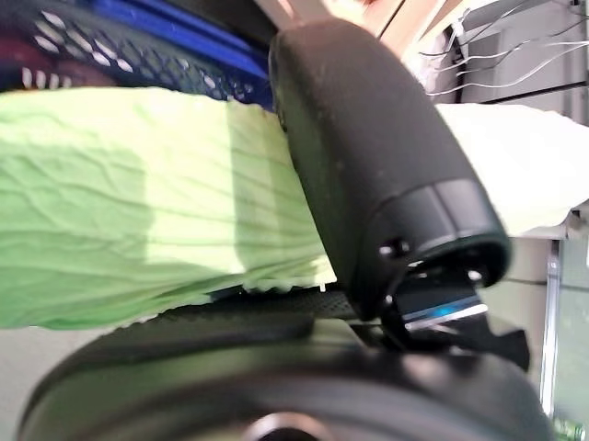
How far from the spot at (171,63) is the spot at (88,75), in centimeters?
10.8cm
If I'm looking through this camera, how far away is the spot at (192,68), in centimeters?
37.4cm
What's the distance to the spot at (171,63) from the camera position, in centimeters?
36.5cm
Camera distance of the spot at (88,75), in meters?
0.362m
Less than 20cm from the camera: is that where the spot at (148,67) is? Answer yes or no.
no
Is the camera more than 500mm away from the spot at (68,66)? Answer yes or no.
no
